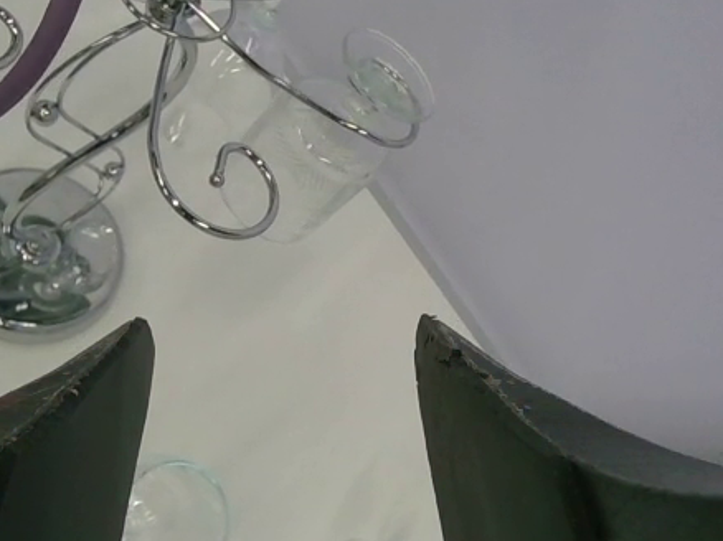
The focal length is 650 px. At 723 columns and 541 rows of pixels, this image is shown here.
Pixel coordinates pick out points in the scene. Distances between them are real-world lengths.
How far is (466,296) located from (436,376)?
69.9 cm

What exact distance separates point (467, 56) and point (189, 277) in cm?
35.0

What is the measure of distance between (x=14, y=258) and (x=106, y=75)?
0.706 ft

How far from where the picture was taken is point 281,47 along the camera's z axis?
2.477ft

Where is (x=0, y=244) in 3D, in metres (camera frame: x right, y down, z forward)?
(-0.287, -0.020, 0.488)

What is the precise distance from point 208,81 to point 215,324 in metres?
0.266

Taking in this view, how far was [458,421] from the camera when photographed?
0.369 feet

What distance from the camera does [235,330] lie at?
607 millimetres

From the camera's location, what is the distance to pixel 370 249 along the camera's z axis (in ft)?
2.439

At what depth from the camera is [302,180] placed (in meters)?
0.713

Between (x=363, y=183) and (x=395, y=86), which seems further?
(x=363, y=183)

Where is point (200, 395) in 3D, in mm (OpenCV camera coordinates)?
(-143, 110, 568)

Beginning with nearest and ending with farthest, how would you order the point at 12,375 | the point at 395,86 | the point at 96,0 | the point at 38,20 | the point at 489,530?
the point at 489,530 < the point at 12,375 < the point at 38,20 < the point at 96,0 < the point at 395,86

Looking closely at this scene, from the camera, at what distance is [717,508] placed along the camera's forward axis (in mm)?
46

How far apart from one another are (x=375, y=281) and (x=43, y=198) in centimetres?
36.1

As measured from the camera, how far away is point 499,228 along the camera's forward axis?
29.06 inches

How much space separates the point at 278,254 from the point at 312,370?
0.122 m

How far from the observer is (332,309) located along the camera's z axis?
685mm

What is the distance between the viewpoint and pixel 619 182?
63.4cm

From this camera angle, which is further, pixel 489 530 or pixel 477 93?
pixel 477 93

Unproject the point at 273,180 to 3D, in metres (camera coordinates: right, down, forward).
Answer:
(-0.093, -0.094, 0.671)

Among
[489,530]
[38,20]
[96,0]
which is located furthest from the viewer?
[96,0]

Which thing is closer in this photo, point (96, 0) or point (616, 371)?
point (96, 0)
